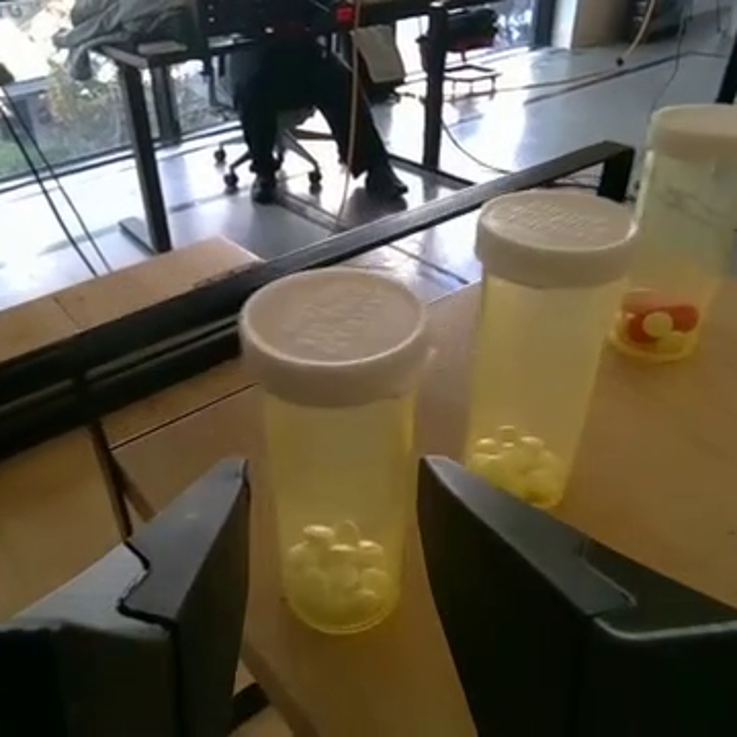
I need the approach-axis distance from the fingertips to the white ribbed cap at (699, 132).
roughly 0.06 meters
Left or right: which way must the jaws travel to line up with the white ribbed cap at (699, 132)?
right
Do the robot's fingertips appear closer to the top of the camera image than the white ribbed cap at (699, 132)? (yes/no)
no
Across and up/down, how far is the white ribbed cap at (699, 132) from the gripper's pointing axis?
right: 0.08 meters, up: 0.05 meters
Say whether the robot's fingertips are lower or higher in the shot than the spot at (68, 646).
higher
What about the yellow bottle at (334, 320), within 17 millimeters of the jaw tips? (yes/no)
no
